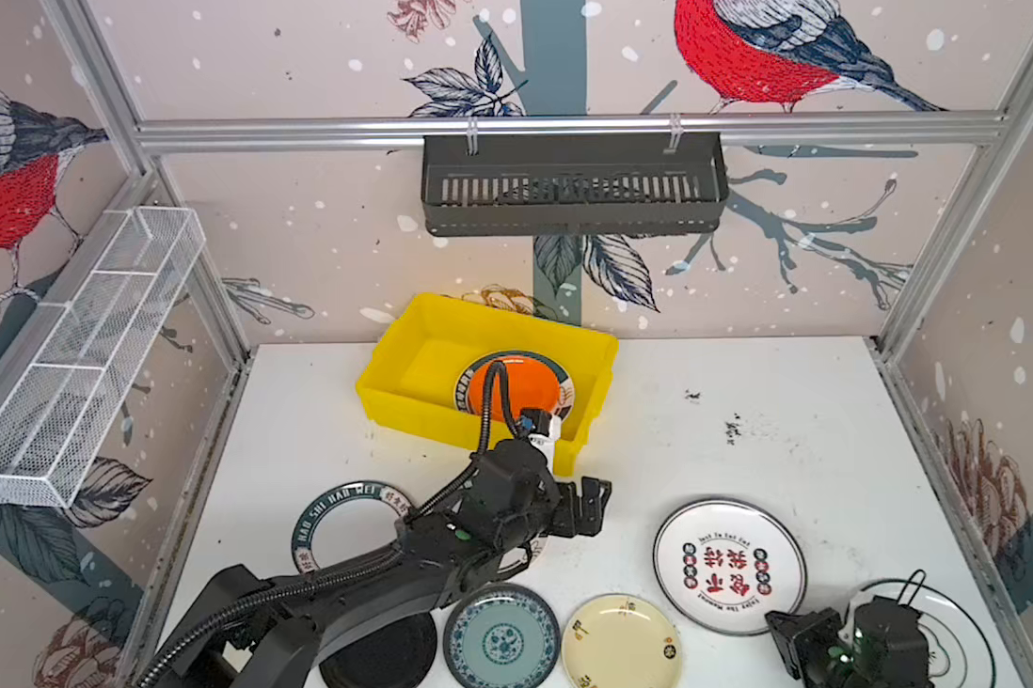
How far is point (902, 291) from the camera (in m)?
1.22
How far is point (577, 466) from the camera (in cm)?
107.4
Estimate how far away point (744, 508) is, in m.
0.96
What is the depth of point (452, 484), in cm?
69.8
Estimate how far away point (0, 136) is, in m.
0.76
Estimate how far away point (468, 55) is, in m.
0.92
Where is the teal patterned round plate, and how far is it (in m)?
(503, 639), 0.890 m
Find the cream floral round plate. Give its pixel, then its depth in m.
(622, 650), 0.888 m
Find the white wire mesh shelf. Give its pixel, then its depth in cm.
(90, 344), 82.3 cm
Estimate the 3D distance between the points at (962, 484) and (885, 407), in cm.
16.6
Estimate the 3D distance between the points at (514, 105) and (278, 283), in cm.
51.8
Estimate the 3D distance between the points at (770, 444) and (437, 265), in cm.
62.8
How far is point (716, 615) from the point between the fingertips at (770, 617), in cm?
6.8
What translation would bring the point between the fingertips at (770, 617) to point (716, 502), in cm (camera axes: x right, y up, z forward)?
-3.9, 13.1, 10.8
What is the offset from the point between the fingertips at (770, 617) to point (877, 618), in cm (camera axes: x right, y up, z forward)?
3.8, 5.9, -19.5
